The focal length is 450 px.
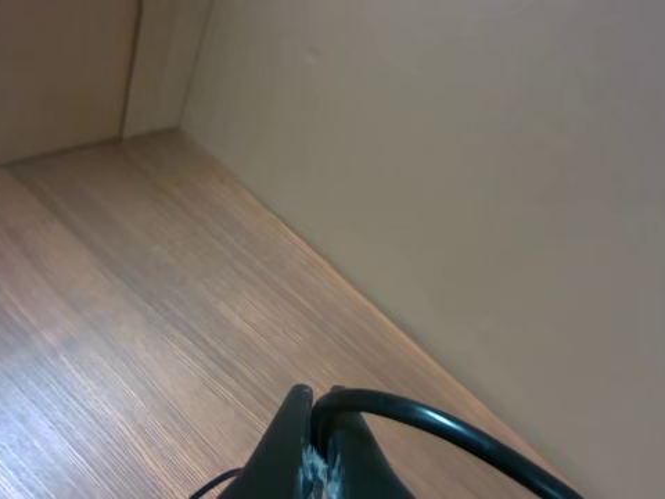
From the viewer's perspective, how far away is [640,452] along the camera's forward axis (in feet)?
1.83

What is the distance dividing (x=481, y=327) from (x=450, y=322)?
42 mm

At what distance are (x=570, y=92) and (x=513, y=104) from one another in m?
0.06

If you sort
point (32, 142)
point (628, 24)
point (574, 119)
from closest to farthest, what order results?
point (628, 24) → point (574, 119) → point (32, 142)

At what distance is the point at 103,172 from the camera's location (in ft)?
2.05

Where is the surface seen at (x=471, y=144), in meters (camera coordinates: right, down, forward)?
(0.162, -0.122, 0.526)

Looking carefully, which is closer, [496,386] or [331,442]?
[331,442]

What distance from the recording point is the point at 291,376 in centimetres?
53.9

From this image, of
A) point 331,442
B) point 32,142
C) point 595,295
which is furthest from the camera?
point 32,142

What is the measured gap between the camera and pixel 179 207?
648 millimetres

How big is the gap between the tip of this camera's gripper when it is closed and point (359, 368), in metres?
0.51

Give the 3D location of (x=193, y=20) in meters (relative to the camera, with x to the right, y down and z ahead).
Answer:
(-0.201, -0.330, 0.640)

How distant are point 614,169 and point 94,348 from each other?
563 mm

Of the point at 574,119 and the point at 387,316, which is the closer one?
the point at 574,119

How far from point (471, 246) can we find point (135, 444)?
438mm

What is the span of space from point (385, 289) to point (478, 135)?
261 millimetres

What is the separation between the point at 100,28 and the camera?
54.2 centimetres

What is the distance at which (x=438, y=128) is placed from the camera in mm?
539

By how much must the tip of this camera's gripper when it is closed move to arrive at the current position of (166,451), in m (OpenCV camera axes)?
(-0.155, 0.158, 0.327)

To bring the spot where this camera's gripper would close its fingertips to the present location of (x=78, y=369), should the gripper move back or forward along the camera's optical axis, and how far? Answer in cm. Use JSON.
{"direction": "forward", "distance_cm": 34.0}

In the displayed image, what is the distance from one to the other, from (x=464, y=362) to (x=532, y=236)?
217mm

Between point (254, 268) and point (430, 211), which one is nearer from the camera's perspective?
point (430, 211)

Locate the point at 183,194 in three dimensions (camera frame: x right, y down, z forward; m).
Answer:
(-0.223, -0.082, 0.667)

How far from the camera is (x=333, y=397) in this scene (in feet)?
0.28

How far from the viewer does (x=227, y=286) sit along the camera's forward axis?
58.8 cm

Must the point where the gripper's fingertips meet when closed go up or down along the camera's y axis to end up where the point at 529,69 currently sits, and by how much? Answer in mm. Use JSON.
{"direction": "up", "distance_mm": 219}

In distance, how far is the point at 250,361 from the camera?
1.735 ft
